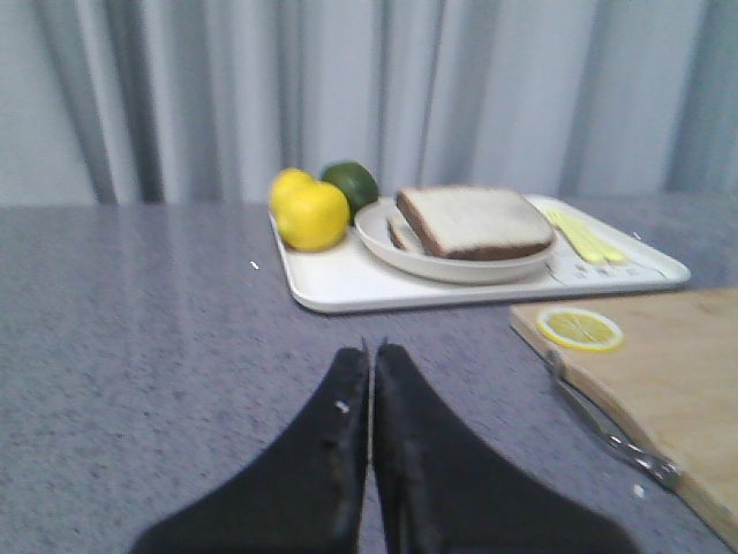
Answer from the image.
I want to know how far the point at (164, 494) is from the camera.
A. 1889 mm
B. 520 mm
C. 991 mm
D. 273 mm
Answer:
D
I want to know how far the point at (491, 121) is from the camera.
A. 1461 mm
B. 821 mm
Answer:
B
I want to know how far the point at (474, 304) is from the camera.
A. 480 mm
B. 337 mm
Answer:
A
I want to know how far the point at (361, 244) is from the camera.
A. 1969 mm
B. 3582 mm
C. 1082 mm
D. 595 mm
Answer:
D
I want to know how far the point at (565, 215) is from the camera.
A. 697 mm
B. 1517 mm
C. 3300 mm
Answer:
A
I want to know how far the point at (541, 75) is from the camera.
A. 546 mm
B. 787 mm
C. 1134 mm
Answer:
B
